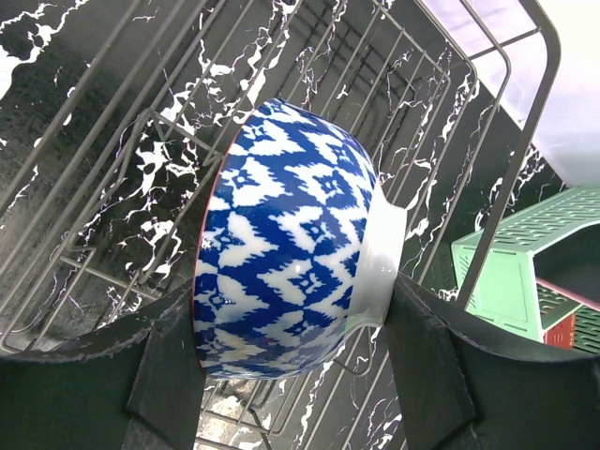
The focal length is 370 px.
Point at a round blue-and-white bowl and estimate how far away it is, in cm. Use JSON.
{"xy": [292, 272], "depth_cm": 10.5}
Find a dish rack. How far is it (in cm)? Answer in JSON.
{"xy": [517, 155], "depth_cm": 28.6}
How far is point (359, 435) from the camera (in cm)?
36.6
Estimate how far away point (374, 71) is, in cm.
34.7
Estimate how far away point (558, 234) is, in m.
0.354
